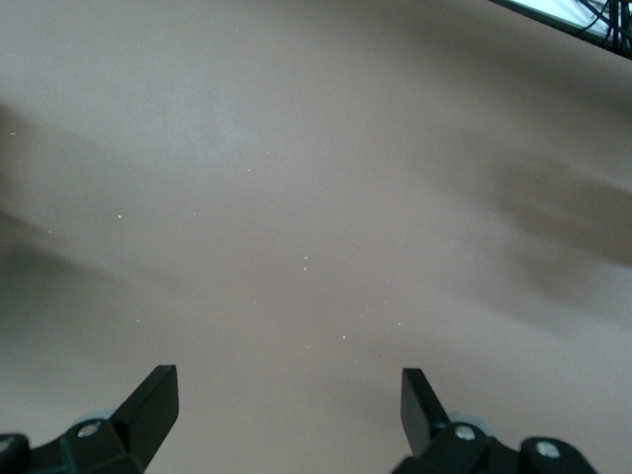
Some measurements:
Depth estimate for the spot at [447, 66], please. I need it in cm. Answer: 50.9 centimetres.
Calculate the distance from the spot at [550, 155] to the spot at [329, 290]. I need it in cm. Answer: 35.0 centimetres.
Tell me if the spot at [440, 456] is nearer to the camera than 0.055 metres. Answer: Nope.
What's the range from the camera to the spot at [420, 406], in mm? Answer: 119 millimetres.
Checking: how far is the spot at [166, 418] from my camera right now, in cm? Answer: 14.0 centimetres.
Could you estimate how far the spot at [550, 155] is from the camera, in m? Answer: 0.509 metres.
